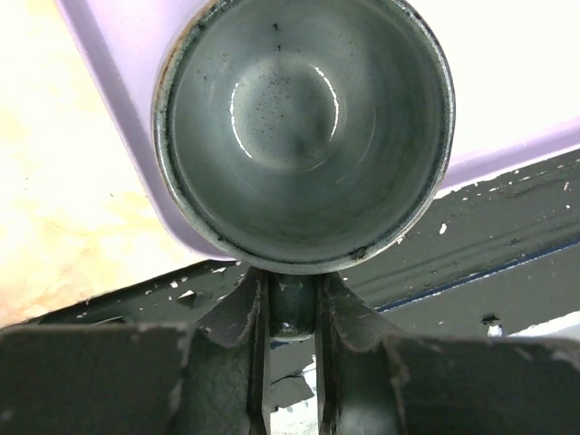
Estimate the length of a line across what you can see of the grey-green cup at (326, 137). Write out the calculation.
Physical size ≈ 7.7 cm
Opposite edges: (154, 137), (451, 137)
Size in pixels = 451 − 154 = 297 px
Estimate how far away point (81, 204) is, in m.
0.178
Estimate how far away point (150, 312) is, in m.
0.202
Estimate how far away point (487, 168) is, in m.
0.189
